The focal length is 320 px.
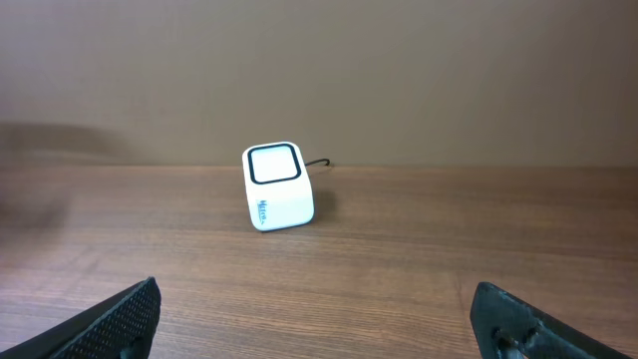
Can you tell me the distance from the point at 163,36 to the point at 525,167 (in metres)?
0.697

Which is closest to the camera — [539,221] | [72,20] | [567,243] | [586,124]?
[567,243]

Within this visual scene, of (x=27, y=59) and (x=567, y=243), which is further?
(x=27, y=59)

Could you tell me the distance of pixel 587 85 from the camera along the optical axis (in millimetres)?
496

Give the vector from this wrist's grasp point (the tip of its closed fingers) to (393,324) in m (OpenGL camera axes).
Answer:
(0.073, -0.101, -0.206)

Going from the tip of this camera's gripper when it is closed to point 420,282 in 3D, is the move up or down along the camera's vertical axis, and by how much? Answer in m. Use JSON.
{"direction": "down", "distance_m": 0.076}

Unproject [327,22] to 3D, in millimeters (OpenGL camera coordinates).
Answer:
(19, 256, -528)

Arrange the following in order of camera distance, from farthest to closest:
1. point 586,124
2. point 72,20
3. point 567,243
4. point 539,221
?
point 72,20
point 586,124
point 539,221
point 567,243

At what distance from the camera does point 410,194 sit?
0.513 metres

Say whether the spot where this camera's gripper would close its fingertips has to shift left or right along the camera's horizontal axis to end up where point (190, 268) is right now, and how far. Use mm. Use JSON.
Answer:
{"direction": "left", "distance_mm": 152}

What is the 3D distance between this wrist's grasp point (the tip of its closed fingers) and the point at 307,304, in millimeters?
253

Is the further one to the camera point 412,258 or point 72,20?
point 72,20

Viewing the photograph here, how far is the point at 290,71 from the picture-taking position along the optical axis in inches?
22.68

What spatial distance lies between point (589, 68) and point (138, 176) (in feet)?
2.713

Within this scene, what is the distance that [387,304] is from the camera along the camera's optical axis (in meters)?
0.322

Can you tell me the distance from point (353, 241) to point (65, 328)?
37.1 centimetres

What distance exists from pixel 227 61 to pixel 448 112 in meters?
0.403

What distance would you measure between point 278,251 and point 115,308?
0.343 meters

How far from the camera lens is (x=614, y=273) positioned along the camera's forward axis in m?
0.335

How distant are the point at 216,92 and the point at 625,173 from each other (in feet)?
2.358

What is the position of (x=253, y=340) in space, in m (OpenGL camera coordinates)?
(-0.057, -0.149, -0.297)

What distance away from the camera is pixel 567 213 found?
0.435 meters

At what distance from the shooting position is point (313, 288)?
13.74 inches

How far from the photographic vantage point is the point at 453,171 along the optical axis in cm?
57.8

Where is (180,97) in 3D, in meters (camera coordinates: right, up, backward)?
(-0.268, 0.162, -0.641)

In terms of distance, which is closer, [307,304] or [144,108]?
[307,304]

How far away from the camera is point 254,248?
0.422 meters
